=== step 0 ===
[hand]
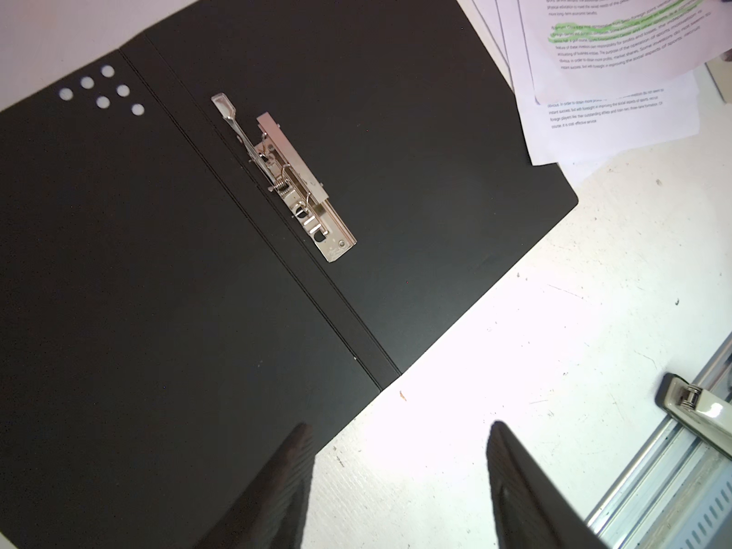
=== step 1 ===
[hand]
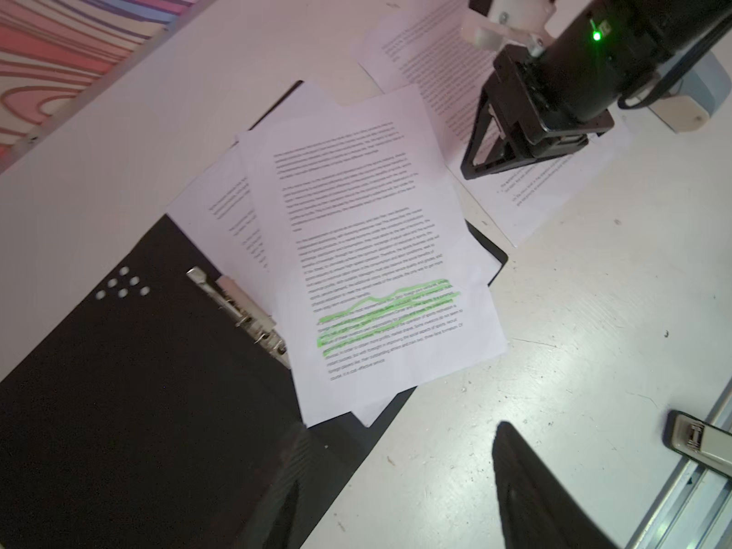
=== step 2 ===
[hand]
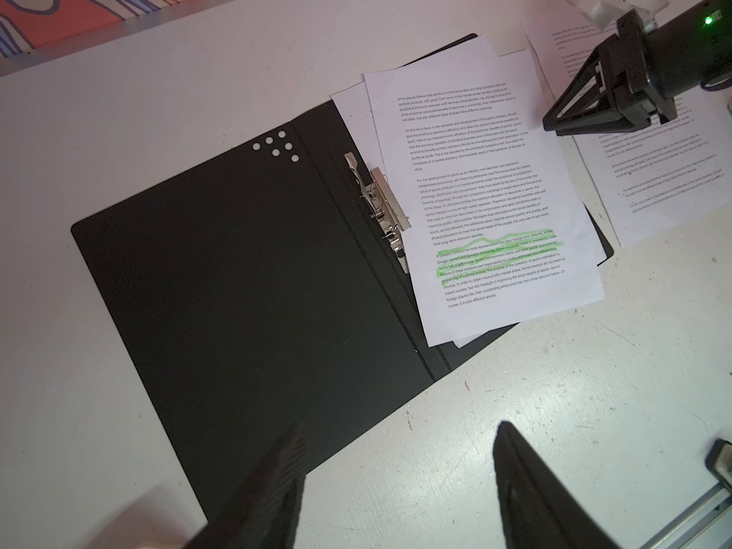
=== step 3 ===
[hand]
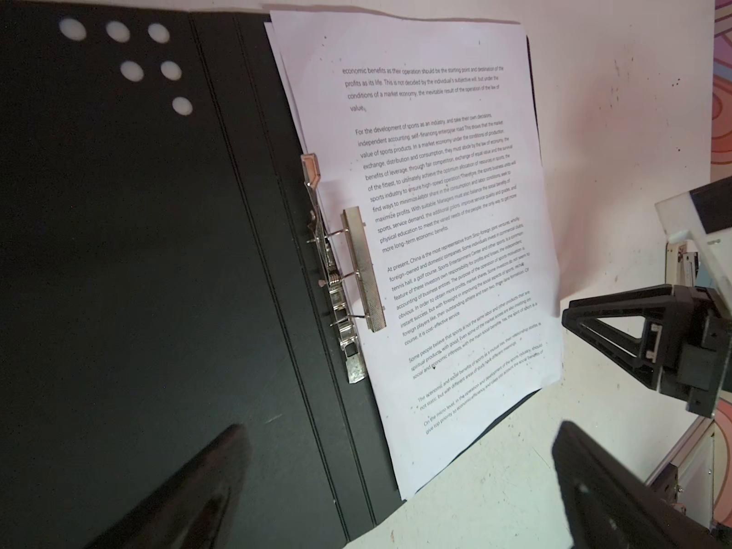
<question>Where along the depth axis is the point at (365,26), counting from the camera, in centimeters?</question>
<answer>That's 18.9 cm.</answer>
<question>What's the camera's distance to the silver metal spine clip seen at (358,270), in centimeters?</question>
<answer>That's 17.9 cm.</answer>
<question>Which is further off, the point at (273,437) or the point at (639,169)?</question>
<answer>Probably the point at (639,169).</answer>
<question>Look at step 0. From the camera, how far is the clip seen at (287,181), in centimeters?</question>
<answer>Maybe 24.8 cm.</answer>
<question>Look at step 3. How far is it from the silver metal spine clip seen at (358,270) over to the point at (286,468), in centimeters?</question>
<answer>About 12.2 cm.</answer>
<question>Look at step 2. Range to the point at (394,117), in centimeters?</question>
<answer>The depth is 35.4 cm.</answer>
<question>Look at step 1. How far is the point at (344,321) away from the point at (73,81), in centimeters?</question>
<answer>Approximately 40.8 cm.</answer>
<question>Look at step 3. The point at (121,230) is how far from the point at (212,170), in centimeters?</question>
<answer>Roughly 4.7 cm in a straight line.</answer>
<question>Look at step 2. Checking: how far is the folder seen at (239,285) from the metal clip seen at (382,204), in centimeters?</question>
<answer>That's roughly 16.7 cm.</answer>
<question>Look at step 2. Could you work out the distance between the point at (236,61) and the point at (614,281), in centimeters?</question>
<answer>Looks like 49.2 cm.</answer>
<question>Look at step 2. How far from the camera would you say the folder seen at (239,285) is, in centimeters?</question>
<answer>Maybe 32.4 cm.</answer>
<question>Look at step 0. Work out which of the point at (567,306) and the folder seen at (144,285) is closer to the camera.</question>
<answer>That's the folder seen at (144,285).</answer>
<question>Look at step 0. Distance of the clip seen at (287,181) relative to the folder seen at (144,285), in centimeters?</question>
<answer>I'd say 12.3 cm.</answer>
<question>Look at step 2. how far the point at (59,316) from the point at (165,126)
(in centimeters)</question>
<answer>Close to 20.1 cm.</answer>
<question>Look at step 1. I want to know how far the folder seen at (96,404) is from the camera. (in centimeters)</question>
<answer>Somewhere near 32.2 cm.</answer>
